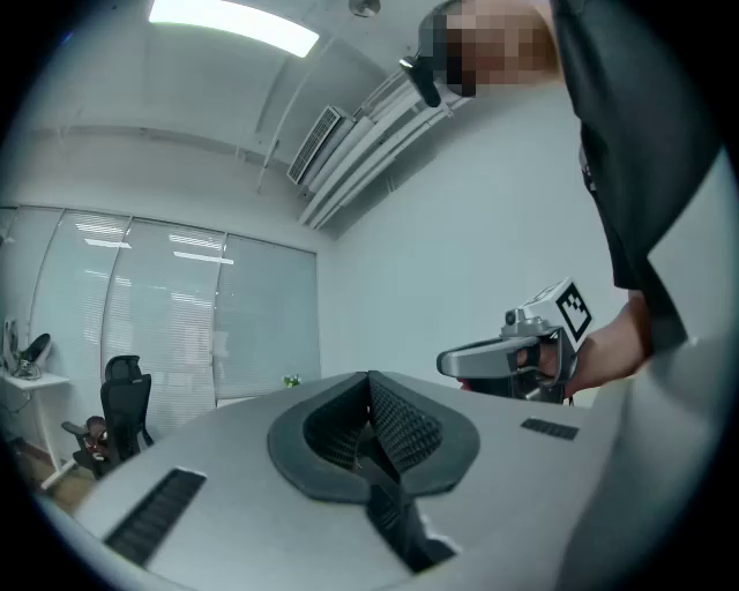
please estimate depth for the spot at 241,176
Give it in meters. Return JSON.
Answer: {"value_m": 1.65}
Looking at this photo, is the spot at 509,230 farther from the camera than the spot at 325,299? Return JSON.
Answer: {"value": false}
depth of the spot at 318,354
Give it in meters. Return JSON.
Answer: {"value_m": 1.88}
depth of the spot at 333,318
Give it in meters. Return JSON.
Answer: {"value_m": 2.12}
